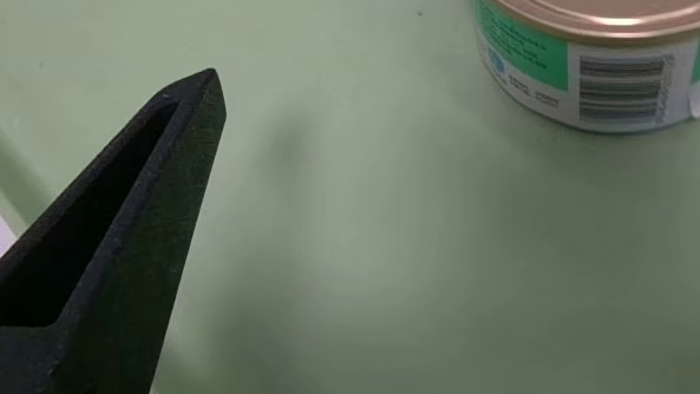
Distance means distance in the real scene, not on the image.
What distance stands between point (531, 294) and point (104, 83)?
115 millimetres

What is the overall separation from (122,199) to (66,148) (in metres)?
0.095

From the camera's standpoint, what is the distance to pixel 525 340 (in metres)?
0.138

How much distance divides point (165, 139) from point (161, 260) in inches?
0.63

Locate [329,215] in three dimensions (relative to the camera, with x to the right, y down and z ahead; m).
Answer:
(-0.004, 0.003, 0.160)

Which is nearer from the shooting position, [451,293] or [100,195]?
[100,195]

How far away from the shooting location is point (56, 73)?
7.81 inches

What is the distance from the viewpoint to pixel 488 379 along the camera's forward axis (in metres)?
0.137

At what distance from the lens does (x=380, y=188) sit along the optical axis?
0.160 m

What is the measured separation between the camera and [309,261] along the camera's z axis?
0.156 m

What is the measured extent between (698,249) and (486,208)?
0.041m

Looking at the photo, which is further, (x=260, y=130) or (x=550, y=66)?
(x=260, y=130)

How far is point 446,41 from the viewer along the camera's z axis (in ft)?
0.566

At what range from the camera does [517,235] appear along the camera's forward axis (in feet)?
0.483

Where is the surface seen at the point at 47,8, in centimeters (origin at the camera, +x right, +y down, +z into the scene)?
(-7.9, -5.0, 21.1)

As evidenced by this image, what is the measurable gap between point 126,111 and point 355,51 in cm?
5.6

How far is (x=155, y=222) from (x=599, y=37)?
75 mm

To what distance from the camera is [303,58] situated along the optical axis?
0.181 m

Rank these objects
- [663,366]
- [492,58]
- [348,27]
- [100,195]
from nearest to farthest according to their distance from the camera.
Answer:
[100,195], [663,366], [492,58], [348,27]

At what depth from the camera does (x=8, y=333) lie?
78 mm

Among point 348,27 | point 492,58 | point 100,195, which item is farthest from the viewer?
point 348,27

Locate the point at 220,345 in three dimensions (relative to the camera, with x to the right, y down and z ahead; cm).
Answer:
(-2.4, 2.8, 15.3)

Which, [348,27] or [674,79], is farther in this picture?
[348,27]
